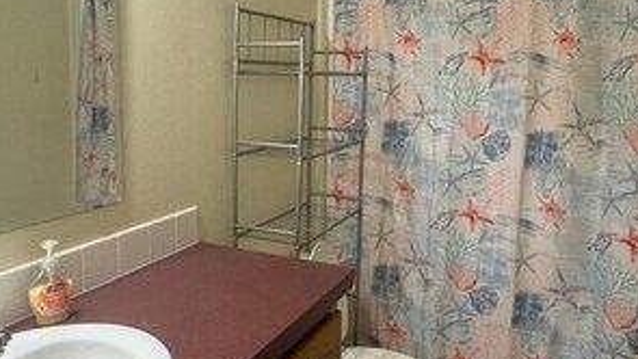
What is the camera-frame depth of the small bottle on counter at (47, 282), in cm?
104.3
